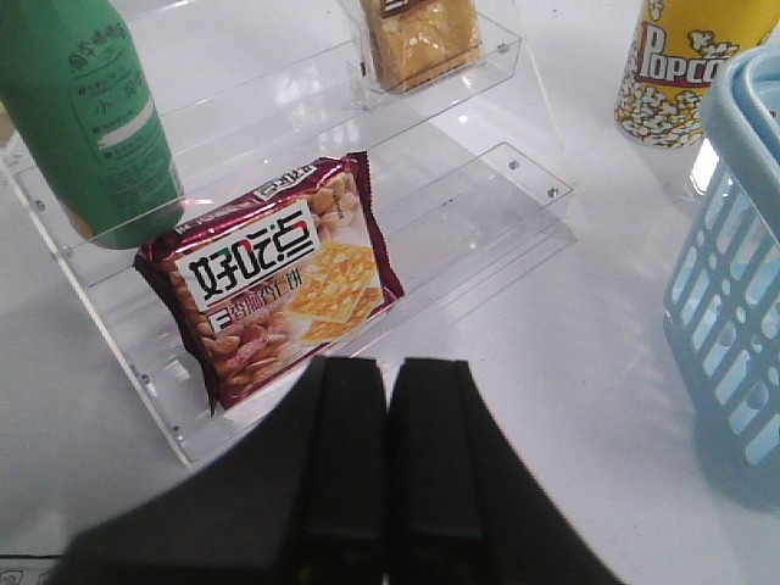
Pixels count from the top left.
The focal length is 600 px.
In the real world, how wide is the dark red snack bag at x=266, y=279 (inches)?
5.3 inches
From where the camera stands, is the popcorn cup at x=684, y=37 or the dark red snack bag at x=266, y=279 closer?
the dark red snack bag
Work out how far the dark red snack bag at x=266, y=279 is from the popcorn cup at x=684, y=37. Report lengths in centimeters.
38.5 centimeters
